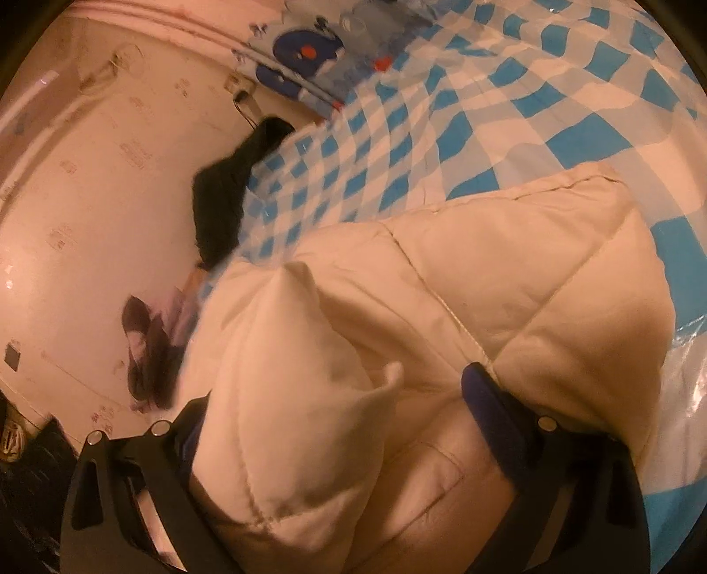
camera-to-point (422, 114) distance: 38.0 centimetres
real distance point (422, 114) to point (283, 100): 88.5 centimetres
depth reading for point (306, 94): 75.6 centimetres
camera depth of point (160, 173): 84.6 centimetres
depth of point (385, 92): 48.2 centimetres
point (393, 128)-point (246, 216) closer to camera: point (393, 128)
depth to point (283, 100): 93.4 centimetres
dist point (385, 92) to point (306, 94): 44.3 centimetres
